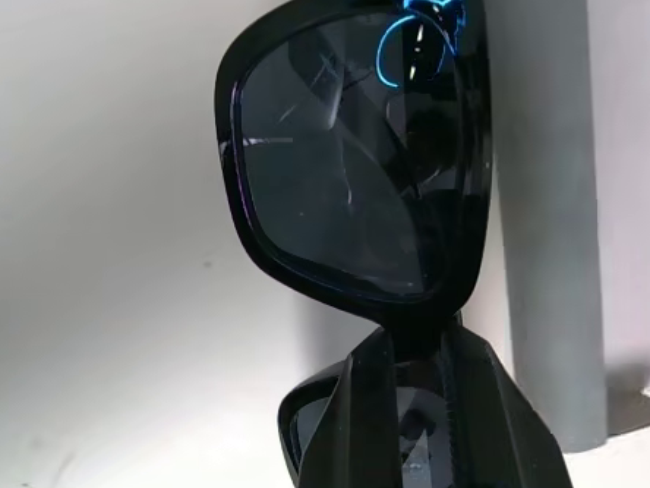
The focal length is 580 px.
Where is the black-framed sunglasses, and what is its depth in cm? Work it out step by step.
Position in the image: (357, 154)
Edges: (218, 148), (491, 148)
Apparent size = 491 - 218 = 273 px
Real size ≈ 5.7 cm
Distance from the camera = focal length × real size / apparent size = 580 × 5.7 / 273 = 12.1 cm
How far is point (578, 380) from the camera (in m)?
0.19
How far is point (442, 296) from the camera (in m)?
0.12
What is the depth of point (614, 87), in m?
0.19
